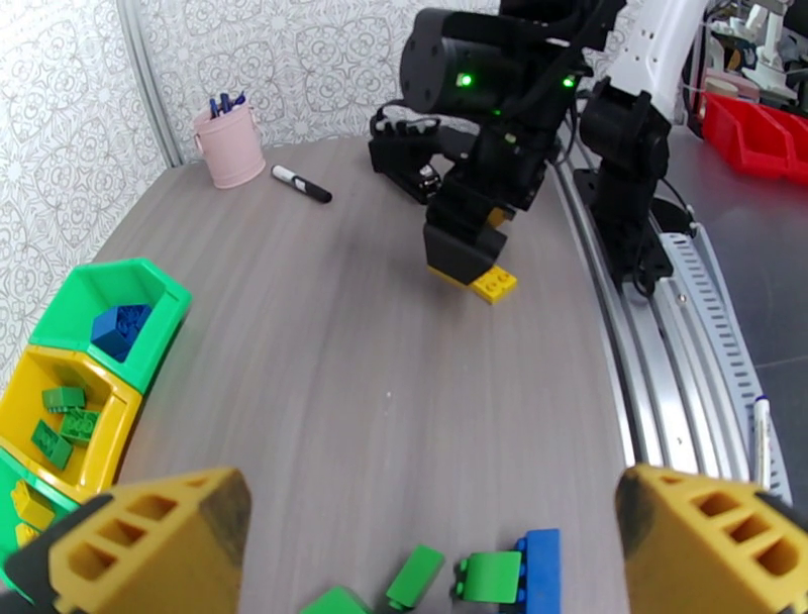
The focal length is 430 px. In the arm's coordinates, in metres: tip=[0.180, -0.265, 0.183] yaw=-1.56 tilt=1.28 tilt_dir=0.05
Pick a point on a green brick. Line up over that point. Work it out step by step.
Green brick: at (491, 578)
Spot straight below the gripper: (459, 578)
Offset right in the image ~ 0.018 m
Offset up in the image ~ -0.004 m
Image right, in the arm's axes = (cos(yaw), sin(yaw)) = (cos(-1.56), sin(-1.56)) = (0.011, -1.000)
Image up, in the arm's axes = (-sin(yaw), cos(yaw)) = (1.000, 0.011)
Move = offset right * image right + offset up * image up = 0.018 * (0.011, -1.000) + (-0.004) * (1.000, 0.011) = (-0.004, -0.018) m
New position = tip + move = (0.180, -0.265) + (-0.004, -0.018) = (0.176, -0.283) m
Length of the move = sqrt((-0.004)**2 + (-0.018)**2) = 0.018 m
Lined up before moving (within 0.02 m)? 0.018 < 0.02, so yes
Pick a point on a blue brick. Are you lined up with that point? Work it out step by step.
Blue brick: at (542, 566)
Spot straight below the gripper: (459, 578)
Offset right in the image ~ 0.047 m
Offset up in the image ~ -0.001 m
Image right, in the arm's axes = (cos(yaw), sin(yaw)) = (cos(-1.56), sin(-1.56)) = (0.011, -1.000)
Image up, in the arm's axes = (-sin(yaw), cos(yaw)) = (1.000, 0.011)
Move = offset right * image right + offset up * image up = 0.047 * (0.011, -1.000) + (-0.001) * (1.000, 0.011) = (0.000, -0.047) m
New position = tip + move = (0.180, -0.265) + (0.000, -0.047) = (0.180, -0.312) m
Length of the move = sqrt(0.000**2 + (-0.047)**2) = 0.047 m
Lined up (within 0.02 m)? 0.047 >= 0.02, so no
